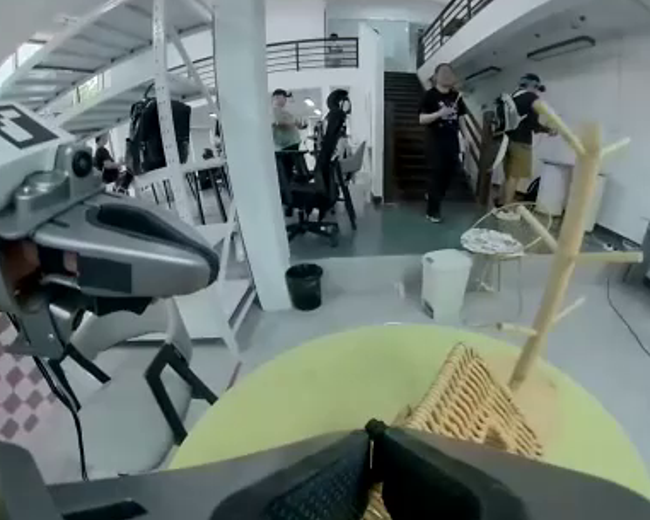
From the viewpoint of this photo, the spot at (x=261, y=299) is 1.84m away.
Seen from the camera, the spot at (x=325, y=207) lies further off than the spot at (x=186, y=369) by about 1.28m.
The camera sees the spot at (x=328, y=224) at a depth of 2.29m.
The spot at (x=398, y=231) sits 2.30m from the camera.
